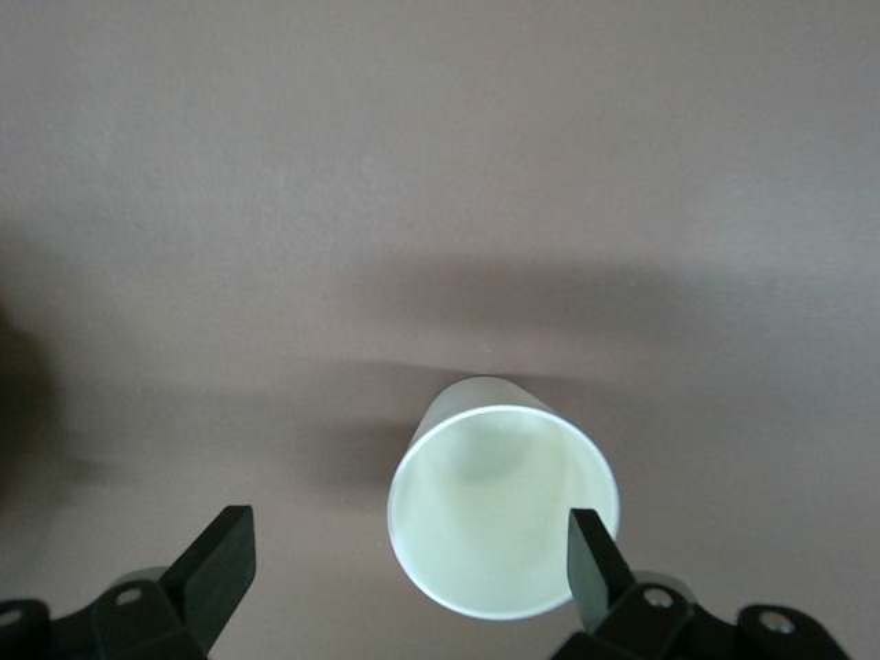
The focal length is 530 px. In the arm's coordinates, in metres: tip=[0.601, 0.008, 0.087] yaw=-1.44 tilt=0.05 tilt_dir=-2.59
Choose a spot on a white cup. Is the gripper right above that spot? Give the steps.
White cup: at (492, 470)
Where the gripper would land: (414, 494)
Gap right in the picture ≈ 0.034 m
Gap up in the picture ≈ -0.015 m (measured parallel to the ground, though from here the point appears above the landing spot)
Picture right, in the arm's axes = (cos(yaw), sin(yaw)) = (cos(-1.44), sin(-1.44)) = (0.130, -0.991)
Picture up, in the arm's axes = (-sin(yaw), cos(yaw)) = (0.991, 0.130)
Move = gap right × picture right + gap up × picture up = 0.034 × (0.130, -0.991) + (-0.015) × (0.991, 0.130) = (-0.010, -0.036) m
New position = tip + move = (0.601, 0.008) + (-0.010, -0.036) = (0.591, -0.028) m
Length of the move = √((-0.010)² + (-0.036)²) = 0.037 m
Lined up (within 0.02 m)? 0.037 ≥ 0.02, so no
